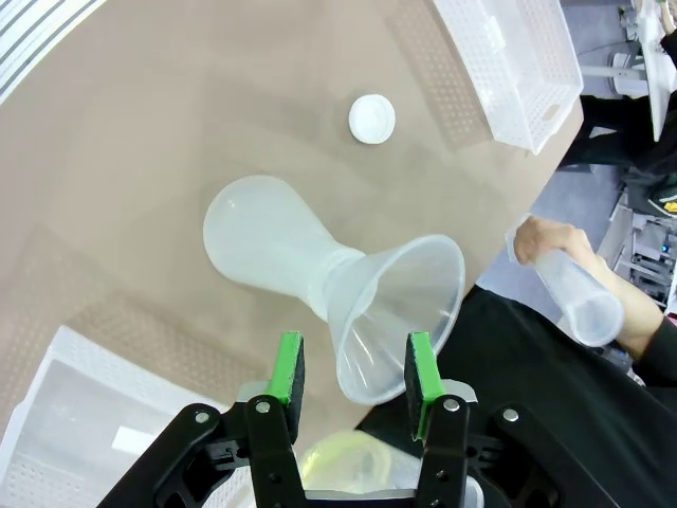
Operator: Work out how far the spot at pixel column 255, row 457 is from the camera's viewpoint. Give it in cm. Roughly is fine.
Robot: Approx. 8 centimetres.
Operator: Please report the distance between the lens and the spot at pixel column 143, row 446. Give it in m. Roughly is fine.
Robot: Approx. 0.36 metres.
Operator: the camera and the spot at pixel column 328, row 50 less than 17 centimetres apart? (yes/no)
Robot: No.
